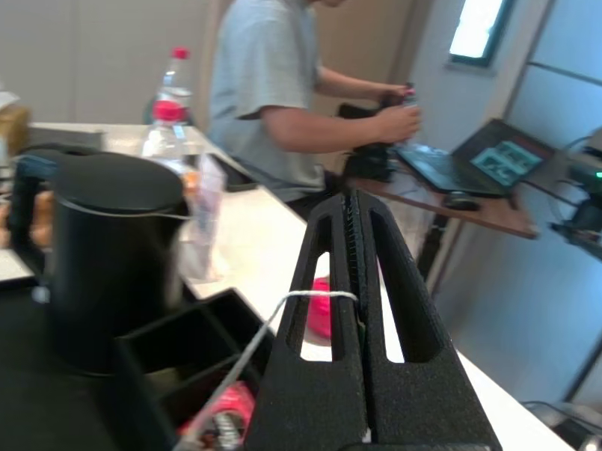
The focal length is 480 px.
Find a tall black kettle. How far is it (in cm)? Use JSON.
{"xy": [109, 255], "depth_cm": 42.1}
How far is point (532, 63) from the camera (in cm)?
155.4
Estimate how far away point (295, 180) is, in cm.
130.0
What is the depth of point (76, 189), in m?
0.418
